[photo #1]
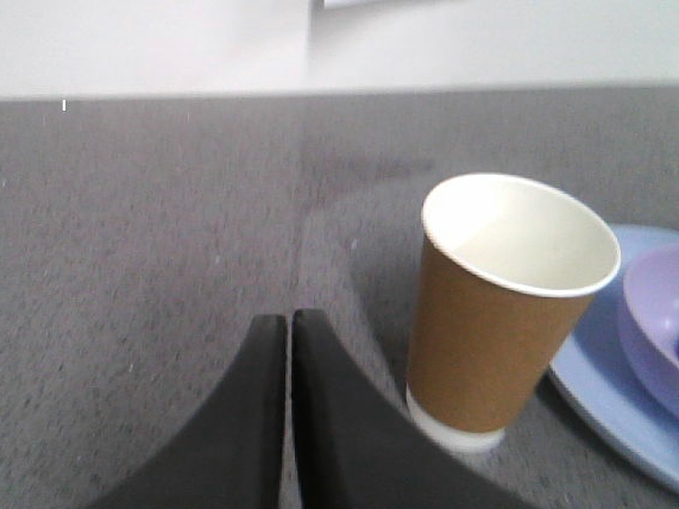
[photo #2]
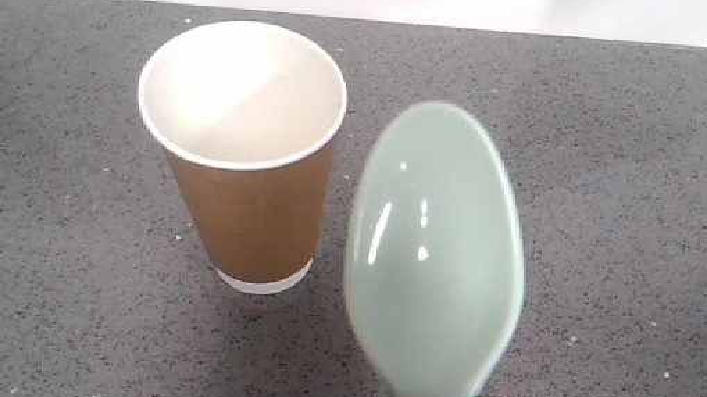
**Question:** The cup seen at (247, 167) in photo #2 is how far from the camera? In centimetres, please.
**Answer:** 28.2 cm

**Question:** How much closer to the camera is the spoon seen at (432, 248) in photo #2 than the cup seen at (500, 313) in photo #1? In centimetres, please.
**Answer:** 13.2 cm

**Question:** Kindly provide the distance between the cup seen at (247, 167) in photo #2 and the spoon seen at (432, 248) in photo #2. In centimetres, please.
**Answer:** 17.9 cm

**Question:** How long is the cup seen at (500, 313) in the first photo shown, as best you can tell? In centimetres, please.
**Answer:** 14.1 cm

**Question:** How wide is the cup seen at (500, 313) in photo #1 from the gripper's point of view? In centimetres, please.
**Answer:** 7.5 cm

